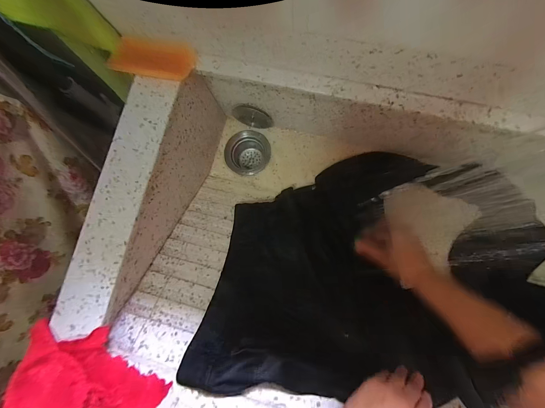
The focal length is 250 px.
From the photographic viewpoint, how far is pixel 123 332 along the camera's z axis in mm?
377

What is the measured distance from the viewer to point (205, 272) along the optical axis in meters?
0.441

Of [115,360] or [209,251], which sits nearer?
[115,360]

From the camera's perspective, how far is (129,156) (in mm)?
376

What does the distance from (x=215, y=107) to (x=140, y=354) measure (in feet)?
1.493

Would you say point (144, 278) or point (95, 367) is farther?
point (144, 278)

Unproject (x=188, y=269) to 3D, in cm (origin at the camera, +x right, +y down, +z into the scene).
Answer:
(-14.7, 11.6, 44.3)

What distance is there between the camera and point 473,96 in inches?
12.99

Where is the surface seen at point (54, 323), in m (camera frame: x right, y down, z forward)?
(-0.299, 0.164, 0.347)

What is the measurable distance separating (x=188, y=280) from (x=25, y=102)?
0.356 m

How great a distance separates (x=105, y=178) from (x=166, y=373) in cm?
28.8

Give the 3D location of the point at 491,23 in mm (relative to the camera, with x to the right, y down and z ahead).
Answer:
(204, -169, 236)

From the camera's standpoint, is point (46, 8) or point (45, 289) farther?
point (45, 289)

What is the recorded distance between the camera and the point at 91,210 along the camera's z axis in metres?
0.371

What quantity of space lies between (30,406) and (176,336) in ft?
0.618

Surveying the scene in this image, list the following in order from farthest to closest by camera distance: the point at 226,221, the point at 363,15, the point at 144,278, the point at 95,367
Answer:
the point at 226,221 > the point at 144,278 > the point at 95,367 > the point at 363,15

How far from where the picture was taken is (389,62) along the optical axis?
0.313 metres

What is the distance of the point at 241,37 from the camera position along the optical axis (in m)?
0.339

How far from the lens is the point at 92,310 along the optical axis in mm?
347

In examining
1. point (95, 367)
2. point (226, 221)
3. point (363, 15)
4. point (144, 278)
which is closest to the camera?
point (363, 15)

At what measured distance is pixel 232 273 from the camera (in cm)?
41.7

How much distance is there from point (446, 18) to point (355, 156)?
0.302 meters

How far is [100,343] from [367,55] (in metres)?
0.512
